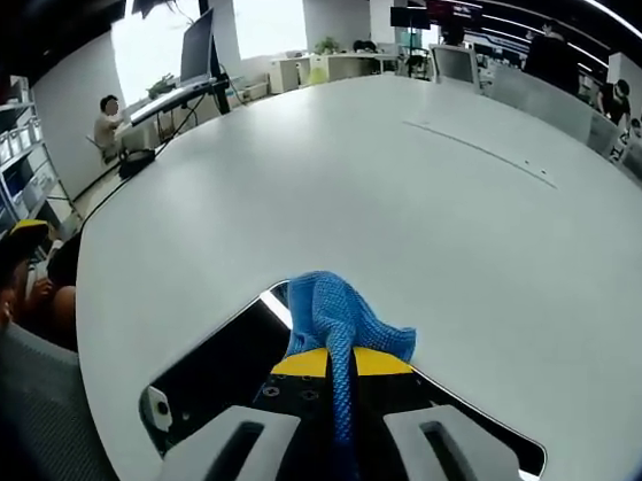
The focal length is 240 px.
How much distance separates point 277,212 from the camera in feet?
0.747

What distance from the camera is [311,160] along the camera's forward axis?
0.978 feet

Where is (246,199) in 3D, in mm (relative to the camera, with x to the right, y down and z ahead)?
(-81, -45, 251)

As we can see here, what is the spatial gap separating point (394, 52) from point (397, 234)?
14.356 feet

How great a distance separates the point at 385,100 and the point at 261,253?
51.9 centimetres

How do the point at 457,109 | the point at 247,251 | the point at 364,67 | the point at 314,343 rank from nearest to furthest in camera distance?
the point at 314,343
the point at 247,251
the point at 457,109
the point at 364,67

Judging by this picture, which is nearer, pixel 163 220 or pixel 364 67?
pixel 163 220

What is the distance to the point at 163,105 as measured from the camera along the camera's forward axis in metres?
0.488

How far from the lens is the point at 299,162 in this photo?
0.976 feet

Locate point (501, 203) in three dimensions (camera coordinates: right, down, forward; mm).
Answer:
(195, -40, 208)

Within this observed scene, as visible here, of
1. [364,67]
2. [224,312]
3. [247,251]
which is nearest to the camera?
[224,312]

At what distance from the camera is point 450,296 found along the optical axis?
14.6 cm

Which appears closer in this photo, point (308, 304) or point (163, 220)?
point (308, 304)

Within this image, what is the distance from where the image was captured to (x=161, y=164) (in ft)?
1.272

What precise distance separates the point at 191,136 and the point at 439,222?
560 millimetres

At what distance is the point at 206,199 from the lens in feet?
0.865

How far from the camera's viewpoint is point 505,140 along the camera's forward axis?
1.100ft

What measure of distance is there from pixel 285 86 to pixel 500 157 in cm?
448.7

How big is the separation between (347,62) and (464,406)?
14.066 ft

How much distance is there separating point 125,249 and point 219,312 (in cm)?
17.9

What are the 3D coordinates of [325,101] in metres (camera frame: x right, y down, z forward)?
(0.009, -0.342, 0.528)

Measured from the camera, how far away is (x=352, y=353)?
0.329 ft

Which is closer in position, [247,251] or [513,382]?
[513,382]
